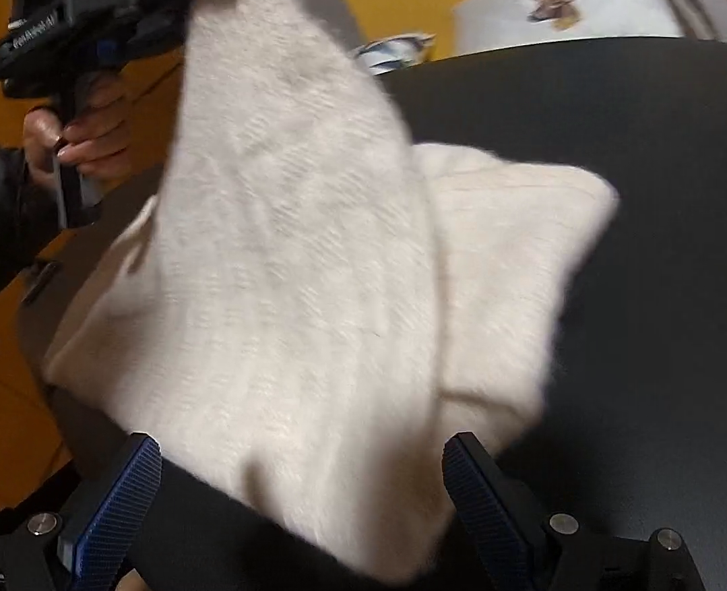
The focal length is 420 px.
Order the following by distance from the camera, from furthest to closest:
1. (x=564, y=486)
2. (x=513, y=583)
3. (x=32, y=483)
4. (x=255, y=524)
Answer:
(x=32, y=483) > (x=255, y=524) > (x=564, y=486) > (x=513, y=583)

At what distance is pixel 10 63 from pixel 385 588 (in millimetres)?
321

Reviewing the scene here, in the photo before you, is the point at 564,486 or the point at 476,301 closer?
the point at 564,486

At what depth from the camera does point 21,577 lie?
0.121 feet

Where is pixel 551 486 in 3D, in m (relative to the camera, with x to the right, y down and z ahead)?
(0.064, 0.060, 0.116)

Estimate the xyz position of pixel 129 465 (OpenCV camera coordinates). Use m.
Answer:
(-0.051, 0.037, 0.075)

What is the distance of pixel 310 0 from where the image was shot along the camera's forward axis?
945 millimetres

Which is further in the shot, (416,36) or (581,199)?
(416,36)

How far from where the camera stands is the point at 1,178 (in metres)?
0.227

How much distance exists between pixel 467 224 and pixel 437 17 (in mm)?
940

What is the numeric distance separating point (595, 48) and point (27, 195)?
48.7 cm

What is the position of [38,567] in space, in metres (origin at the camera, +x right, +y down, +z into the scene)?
(-0.052, 0.045, 0.041)

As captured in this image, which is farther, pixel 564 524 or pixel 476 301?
pixel 476 301

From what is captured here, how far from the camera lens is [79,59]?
0.575 feet

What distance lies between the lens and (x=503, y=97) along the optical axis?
0.279 metres

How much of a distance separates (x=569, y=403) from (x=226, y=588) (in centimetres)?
15.5

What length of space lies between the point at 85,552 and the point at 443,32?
1115mm

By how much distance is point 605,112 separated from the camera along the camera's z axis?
0.214 m

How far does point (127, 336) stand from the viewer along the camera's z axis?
0.911 feet

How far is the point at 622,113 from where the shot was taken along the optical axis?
0.206 m

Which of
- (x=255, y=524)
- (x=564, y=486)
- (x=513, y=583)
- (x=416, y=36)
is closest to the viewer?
(x=513, y=583)

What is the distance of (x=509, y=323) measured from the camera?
149 millimetres

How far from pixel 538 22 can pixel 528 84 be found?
483 mm
